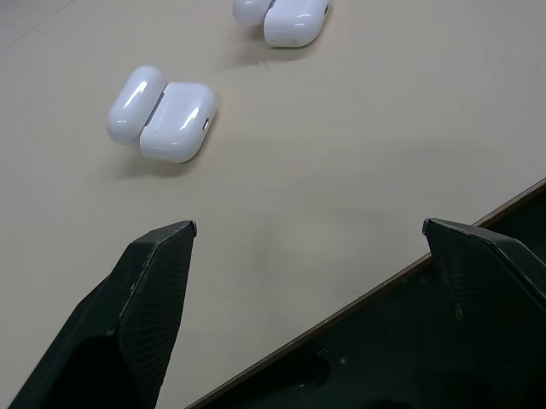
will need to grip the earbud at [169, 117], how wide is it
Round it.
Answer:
about 5 cm
